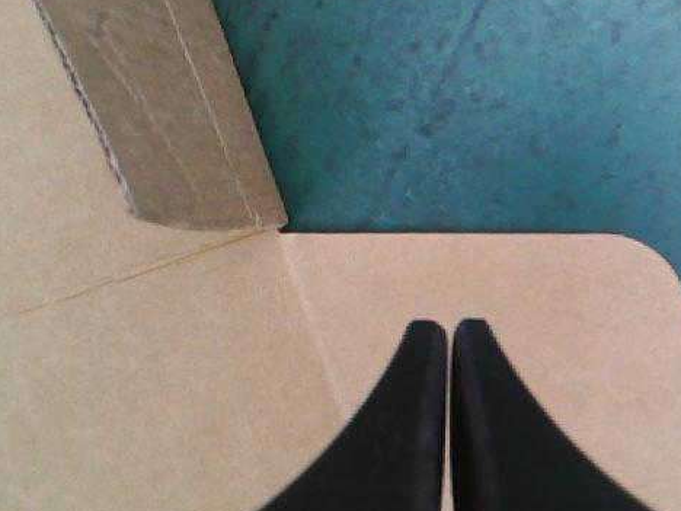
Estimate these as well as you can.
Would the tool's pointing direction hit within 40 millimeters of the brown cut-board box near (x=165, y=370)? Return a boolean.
false
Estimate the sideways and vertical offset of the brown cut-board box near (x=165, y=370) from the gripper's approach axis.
left by 3.3 inches, down by 2.2 inches
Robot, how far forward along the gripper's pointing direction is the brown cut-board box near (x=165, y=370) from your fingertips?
about 3.2 inches
